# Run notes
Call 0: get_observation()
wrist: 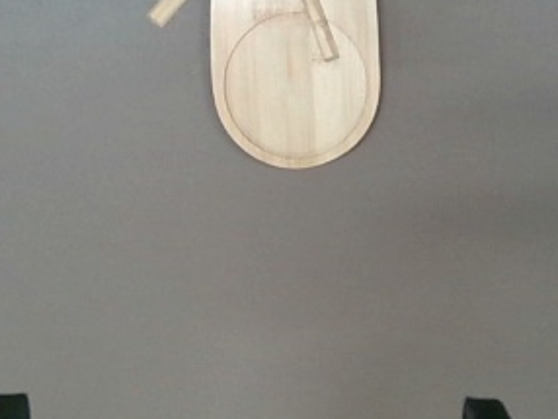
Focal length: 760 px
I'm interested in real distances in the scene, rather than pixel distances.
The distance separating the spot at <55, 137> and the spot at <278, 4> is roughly 22.2cm.
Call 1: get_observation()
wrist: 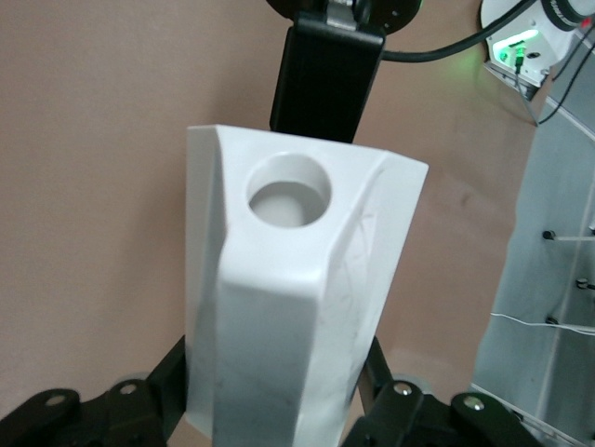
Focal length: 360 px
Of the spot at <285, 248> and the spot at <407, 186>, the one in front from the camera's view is the spot at <285, 248>.
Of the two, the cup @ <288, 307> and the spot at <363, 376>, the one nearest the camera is the cup @ <288, 307>.
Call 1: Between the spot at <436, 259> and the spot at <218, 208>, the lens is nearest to the spot at <218, 208>.
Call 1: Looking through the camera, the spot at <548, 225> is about 206.1cm away.
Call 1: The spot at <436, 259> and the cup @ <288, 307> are 65.1cm apart.
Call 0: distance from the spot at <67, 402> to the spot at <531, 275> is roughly 43.5cm
